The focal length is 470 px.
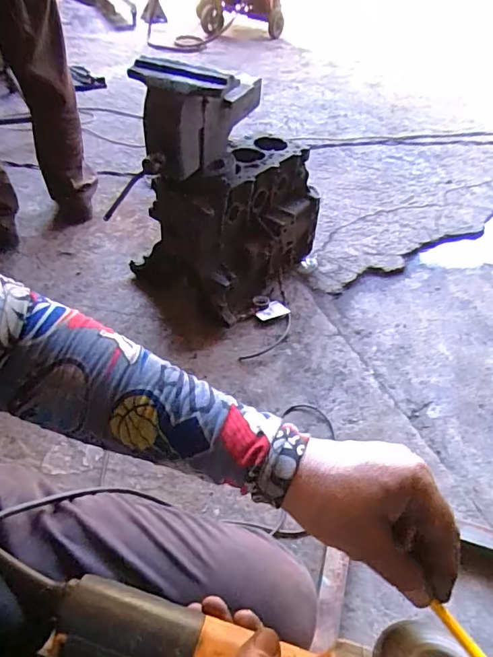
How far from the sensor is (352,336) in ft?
4.079

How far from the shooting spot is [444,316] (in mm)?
1345

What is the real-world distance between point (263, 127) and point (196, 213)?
1492 millimetres

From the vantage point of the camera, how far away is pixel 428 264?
5.006ft

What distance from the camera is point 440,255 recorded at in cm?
156.3

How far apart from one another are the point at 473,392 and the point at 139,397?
1.038m

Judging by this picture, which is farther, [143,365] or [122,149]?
[122,149]

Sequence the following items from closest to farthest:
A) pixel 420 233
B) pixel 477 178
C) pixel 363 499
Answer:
pixel 363 499 → pixel 420 233 → pixel 477 178

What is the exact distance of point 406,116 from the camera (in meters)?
2.504

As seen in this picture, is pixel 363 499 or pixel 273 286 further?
pixel 273 286

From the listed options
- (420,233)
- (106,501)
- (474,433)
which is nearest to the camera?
(106,501)

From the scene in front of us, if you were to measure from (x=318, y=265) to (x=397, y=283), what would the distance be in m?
0.248

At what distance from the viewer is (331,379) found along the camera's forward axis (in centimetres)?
111.4

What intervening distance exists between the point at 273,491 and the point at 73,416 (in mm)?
144

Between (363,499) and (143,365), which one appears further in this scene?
(143,365)

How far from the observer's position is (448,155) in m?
2.150

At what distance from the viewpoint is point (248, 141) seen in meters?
1.257

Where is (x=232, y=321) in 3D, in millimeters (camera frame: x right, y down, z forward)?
(-35, -18, 1187)

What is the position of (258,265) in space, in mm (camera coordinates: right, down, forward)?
(33, -168, 1261)

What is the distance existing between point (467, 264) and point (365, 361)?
663 millimetres

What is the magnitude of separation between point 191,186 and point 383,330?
2.061ft

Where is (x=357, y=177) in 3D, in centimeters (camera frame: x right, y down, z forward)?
(46.1, -62.5, 195.2)

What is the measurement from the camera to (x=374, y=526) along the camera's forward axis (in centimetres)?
28.0
